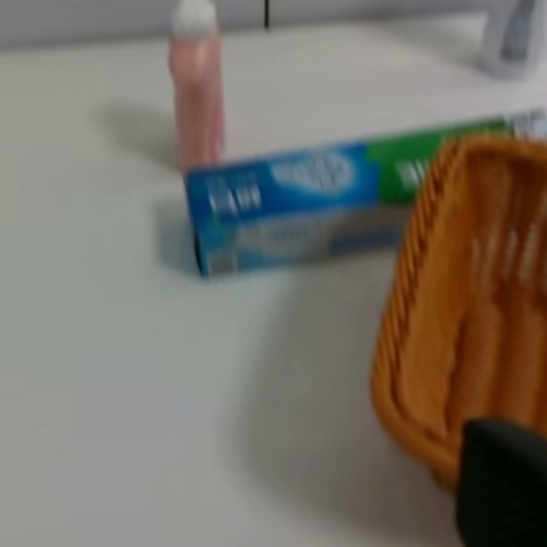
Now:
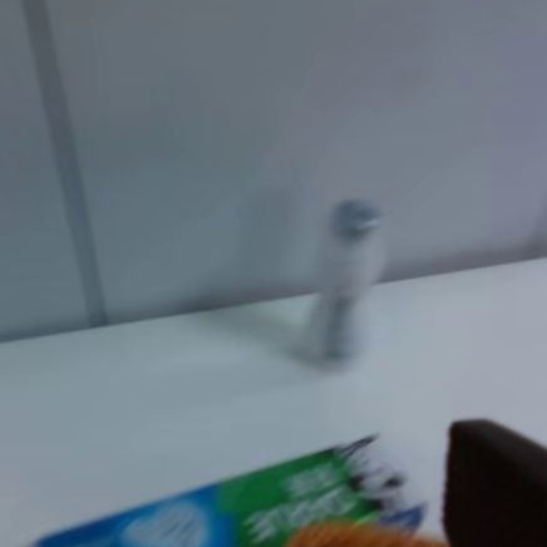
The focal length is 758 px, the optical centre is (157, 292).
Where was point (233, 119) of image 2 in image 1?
out of view
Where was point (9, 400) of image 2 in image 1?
hidden
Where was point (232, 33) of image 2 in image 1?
out of view
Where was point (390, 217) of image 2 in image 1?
out of view
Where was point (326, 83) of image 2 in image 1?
out of view
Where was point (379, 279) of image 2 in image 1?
out of view
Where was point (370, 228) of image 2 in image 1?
out of view
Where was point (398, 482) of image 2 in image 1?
out of view
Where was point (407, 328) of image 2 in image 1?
out of view
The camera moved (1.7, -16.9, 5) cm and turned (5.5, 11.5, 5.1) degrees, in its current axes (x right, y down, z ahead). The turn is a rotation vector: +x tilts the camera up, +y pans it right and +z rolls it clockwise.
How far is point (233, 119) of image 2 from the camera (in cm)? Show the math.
Match in image 1: out of view, so can't triangulate
Depth ≈ 56.6 cm
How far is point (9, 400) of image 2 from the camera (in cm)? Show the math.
Match in image 1: hidden, so can't triangulate
Depth ≈ 56.3 cm
